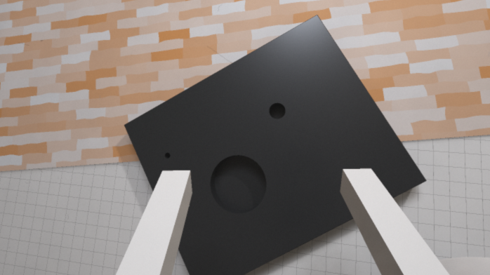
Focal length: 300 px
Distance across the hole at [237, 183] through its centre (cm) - 4 cm
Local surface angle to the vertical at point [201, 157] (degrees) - 90 deg
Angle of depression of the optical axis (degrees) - 81 deg
